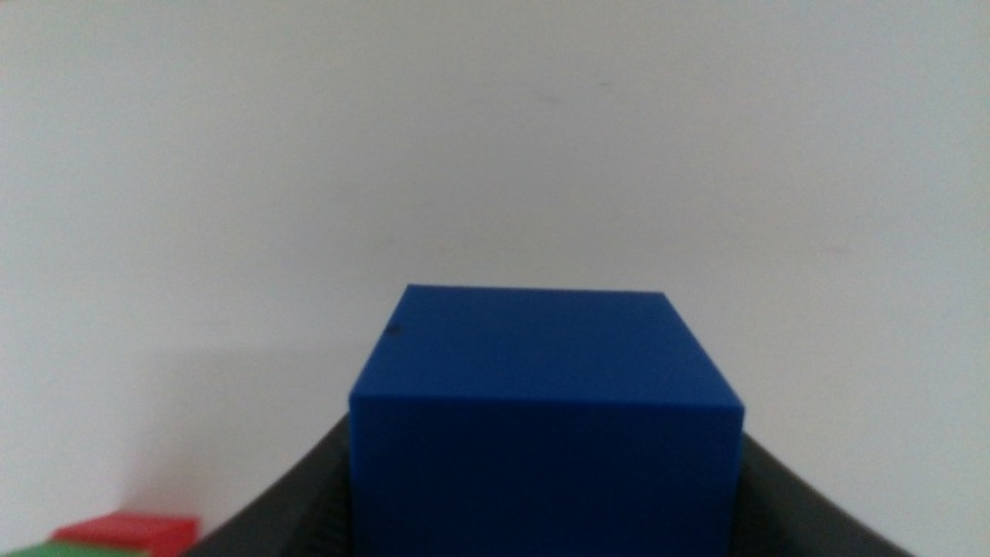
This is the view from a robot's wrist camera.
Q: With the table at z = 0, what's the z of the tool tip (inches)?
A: The drop is 10.4 inches.
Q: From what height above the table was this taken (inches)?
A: It's 15.2 inches up.
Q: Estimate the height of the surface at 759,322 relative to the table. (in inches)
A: It's 0.0 inches up.
